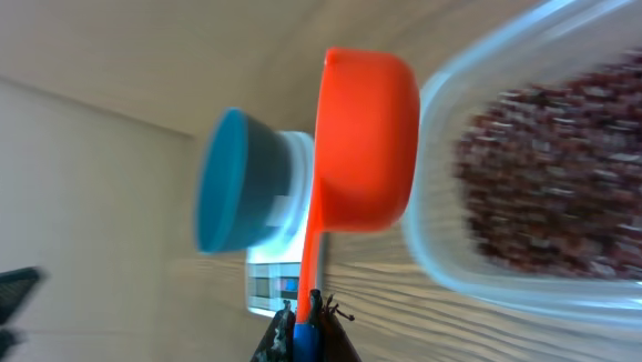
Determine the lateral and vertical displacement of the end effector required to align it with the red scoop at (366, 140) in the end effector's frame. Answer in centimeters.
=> Right by 1.4 cm; up by 4.4 cm
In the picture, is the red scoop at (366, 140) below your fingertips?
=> No
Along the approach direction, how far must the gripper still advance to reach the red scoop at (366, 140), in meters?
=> 0.025 m
